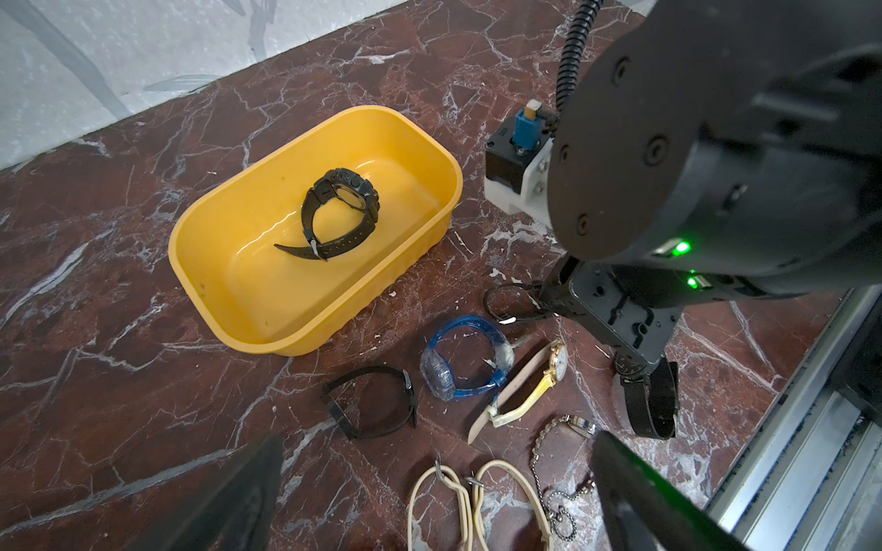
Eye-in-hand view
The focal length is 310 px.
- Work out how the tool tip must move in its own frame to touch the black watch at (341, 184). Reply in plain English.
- 9.8 cm left, 2.3 cm up and 25.3 cm forward to reach the black watch at (341, 184).
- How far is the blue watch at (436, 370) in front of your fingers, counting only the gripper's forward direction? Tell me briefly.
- Around 12.4 cm to go.
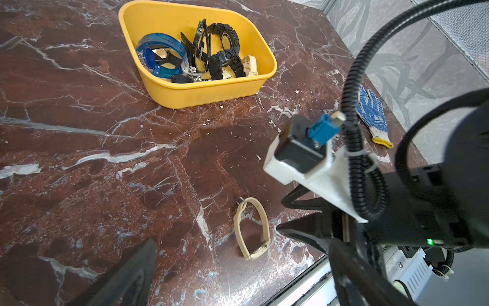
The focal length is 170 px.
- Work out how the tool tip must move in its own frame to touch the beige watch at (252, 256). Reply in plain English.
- 1.1 cm right, 11.5 cm down and 7.2 cm forward to reach the beige watch at (252, 256).
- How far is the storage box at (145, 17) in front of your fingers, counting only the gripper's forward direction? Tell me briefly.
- Around 27.7 cm to go.
